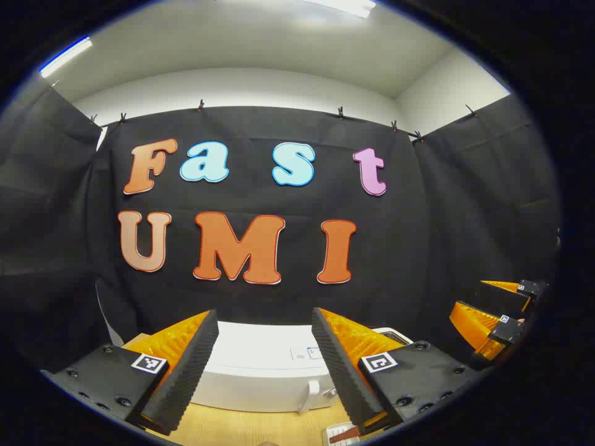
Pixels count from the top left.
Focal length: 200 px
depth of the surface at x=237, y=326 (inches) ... 19
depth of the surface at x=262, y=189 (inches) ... 31
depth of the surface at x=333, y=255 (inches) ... 32
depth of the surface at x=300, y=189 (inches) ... 32
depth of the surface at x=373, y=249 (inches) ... 33
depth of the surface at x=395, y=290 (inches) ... 32
